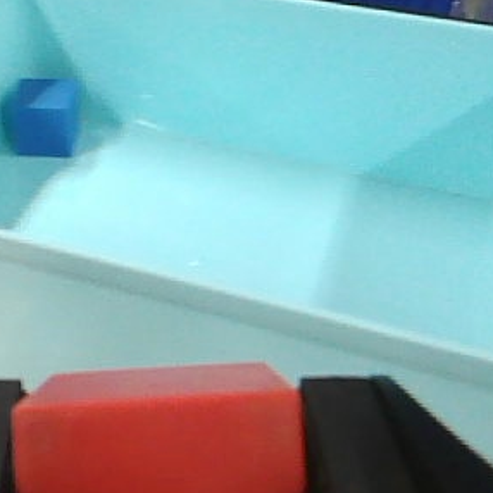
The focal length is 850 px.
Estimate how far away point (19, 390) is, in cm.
10.7
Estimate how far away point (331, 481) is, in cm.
8.8
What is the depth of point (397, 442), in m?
0.09
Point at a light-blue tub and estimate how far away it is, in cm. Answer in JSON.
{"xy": [312, 188], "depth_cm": 48.8}
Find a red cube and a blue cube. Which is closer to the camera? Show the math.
Red cube: at (162, 474), depth: about 9.7 cm
Blue cube: at (43, 104), depth: about 49.0 cm
Comparison: 9.7 < 49.0
Closer: red cube
